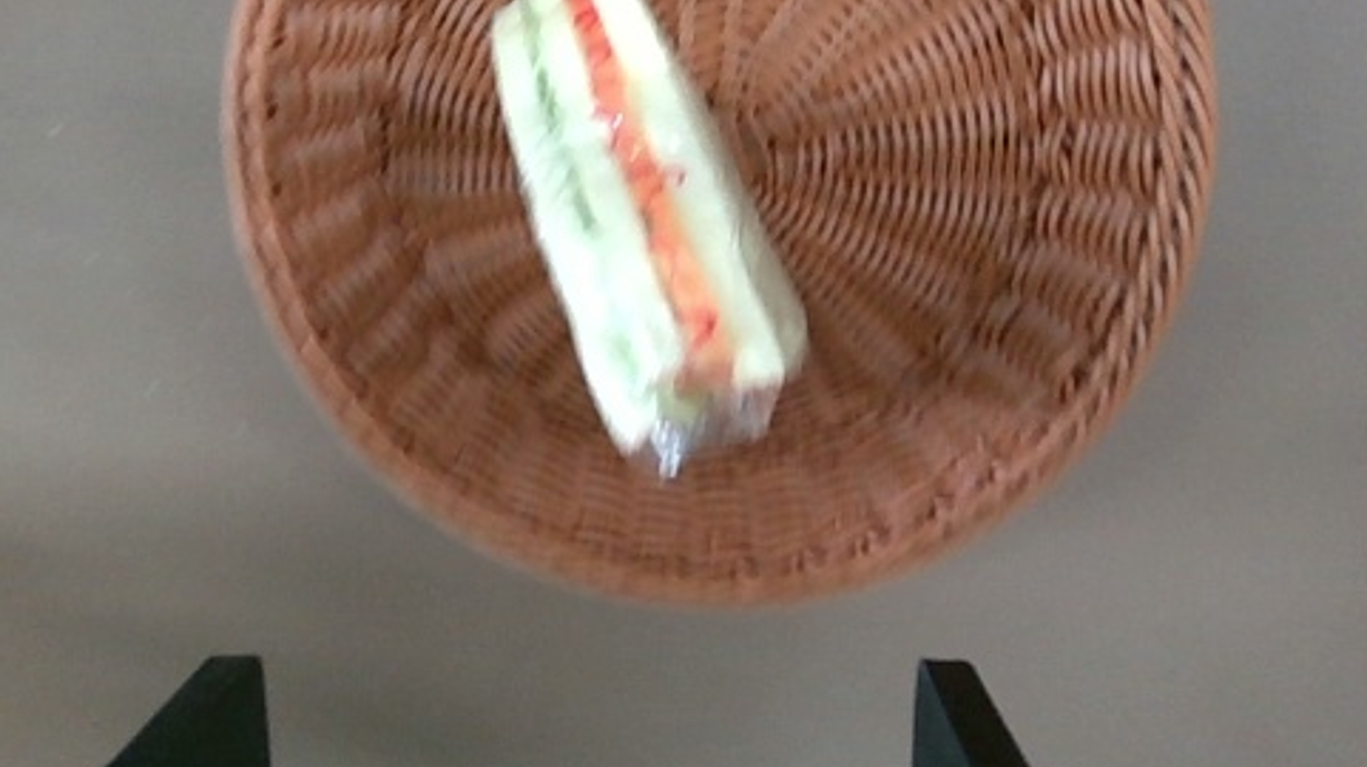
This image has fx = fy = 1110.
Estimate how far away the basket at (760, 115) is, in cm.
32.3
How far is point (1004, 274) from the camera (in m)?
0.376
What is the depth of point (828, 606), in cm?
43.8
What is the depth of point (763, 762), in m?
0.465
